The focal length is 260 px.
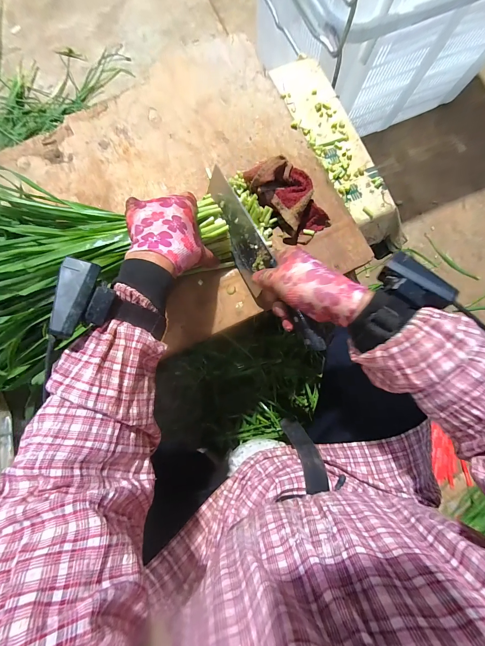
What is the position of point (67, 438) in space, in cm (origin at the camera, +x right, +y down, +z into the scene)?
(-13.5, 8.9, 19.9)

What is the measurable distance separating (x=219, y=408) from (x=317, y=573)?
0.481 m

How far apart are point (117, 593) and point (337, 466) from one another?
311 millimetres

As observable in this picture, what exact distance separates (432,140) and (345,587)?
4.146ft

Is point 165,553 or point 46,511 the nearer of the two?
point 46,511

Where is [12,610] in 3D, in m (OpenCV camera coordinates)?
(-0.118, 0.147, 0.133)

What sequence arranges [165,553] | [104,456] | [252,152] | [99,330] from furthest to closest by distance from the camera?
1. [252,152]
2. [165,553]
3. [99,330]
4. [104,456]

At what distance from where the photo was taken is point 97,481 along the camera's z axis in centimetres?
20.1

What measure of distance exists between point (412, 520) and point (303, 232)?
0.372m

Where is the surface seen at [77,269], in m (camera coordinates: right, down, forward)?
(-0.145, -0.047, 0.227)

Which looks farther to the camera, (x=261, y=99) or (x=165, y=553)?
(x=261, y=99)

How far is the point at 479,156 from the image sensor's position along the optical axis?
0.888 m

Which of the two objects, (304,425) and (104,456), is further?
(304,425)

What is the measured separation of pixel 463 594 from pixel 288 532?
0.114 meters

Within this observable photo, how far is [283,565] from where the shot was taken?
0.199 metres

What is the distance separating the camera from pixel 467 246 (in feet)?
2.735

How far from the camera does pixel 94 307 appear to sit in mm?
226

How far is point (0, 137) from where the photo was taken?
841 millimetres

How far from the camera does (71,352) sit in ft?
0.748

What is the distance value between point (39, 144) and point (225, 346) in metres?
0.507

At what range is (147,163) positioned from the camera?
0.433m

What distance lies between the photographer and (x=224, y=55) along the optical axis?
471 mm

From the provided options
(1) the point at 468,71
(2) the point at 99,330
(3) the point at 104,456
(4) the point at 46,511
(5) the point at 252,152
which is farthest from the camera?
(1) the point at 468,71
